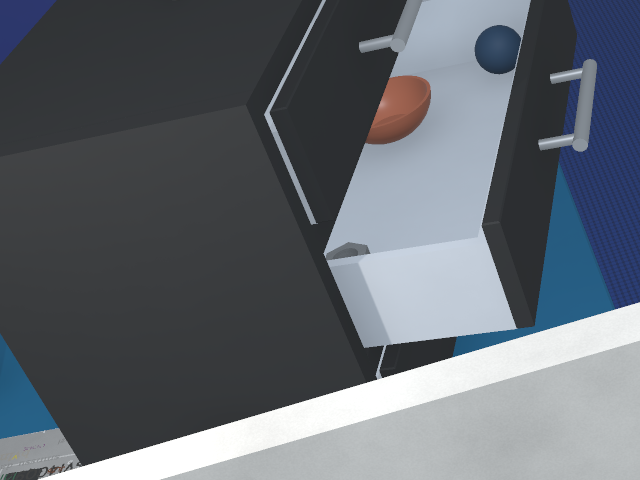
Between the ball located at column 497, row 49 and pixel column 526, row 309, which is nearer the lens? Pixel column 526, row 309
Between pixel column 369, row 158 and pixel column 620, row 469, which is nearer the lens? Pixel column 620, row 469
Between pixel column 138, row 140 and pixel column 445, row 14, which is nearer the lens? Pixel column 138, row 140
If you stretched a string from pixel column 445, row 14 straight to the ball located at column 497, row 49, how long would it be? 7.4 cm
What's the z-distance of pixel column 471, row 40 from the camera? 114.1 cm
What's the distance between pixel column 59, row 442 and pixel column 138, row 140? 40.4 cm
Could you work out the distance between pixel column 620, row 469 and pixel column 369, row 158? 64.1 cm
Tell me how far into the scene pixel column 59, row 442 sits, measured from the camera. 107.1 cm
